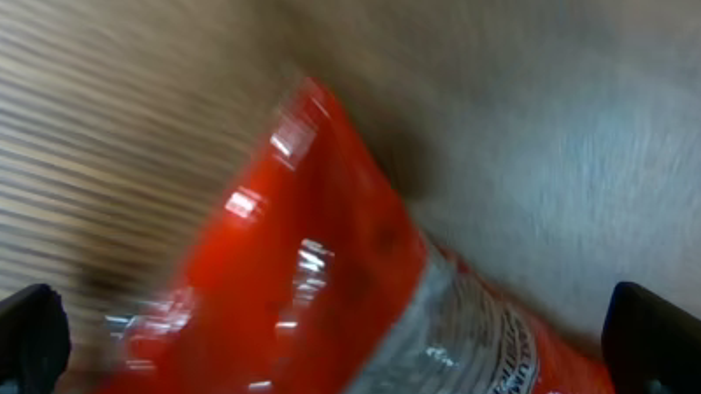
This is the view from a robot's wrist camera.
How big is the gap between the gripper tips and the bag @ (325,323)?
7 mm.

